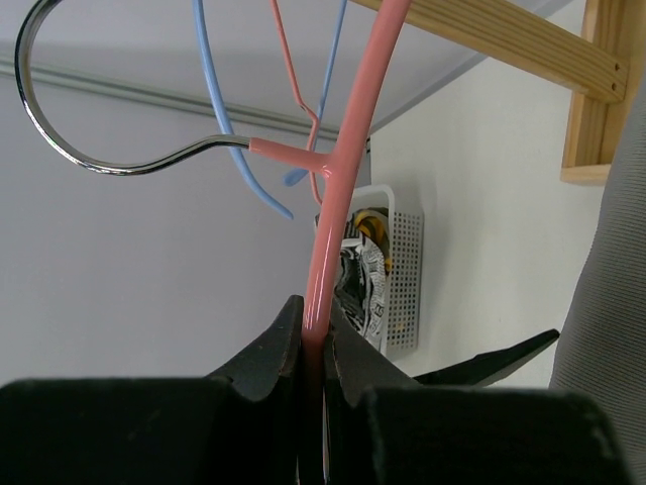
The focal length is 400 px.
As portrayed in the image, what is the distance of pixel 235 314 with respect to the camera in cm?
85.6

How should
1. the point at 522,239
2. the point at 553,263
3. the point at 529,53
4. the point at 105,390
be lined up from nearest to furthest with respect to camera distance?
the point at 105,390
the point at 529,53
the point at 553,263
the point at 522,239

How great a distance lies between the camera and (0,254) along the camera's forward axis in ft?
2.245

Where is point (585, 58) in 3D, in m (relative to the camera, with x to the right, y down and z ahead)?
(0.280, -0.200, 0.417)

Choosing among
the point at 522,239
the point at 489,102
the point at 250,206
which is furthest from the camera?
the point at 250,206

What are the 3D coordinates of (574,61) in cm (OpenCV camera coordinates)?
(26.4, -19.3, 40.9)

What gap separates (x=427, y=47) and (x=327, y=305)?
69.5cm

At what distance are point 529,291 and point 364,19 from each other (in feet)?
1.551

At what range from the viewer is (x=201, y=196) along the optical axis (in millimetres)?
847

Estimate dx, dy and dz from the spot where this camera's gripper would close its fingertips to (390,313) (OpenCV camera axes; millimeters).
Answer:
(122, 99, 549)

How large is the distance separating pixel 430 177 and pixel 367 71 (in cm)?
69.6

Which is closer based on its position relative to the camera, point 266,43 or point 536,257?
point 536,257

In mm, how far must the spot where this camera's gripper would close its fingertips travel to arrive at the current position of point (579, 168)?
433

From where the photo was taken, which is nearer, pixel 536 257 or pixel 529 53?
pixel 529 53

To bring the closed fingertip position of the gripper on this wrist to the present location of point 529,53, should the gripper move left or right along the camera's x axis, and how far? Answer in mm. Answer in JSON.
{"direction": "right", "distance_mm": 204}

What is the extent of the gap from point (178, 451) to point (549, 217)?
1.951 feet

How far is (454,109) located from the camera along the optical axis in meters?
0.711

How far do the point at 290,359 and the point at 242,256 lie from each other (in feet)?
2.651

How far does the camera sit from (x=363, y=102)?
94mm

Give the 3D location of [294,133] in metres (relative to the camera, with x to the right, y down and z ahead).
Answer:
(-0.070, -0.271, 0.958)

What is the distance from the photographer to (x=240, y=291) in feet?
2.839

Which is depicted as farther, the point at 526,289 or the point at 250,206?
the point at 250,206

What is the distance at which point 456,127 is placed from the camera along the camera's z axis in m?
0.702

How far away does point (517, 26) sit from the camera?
367 mm

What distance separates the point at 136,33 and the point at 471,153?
58.7 centimetres

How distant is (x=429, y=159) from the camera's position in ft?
2.506

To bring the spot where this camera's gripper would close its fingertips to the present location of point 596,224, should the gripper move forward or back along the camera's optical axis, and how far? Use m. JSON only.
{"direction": "forward", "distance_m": 0.326}
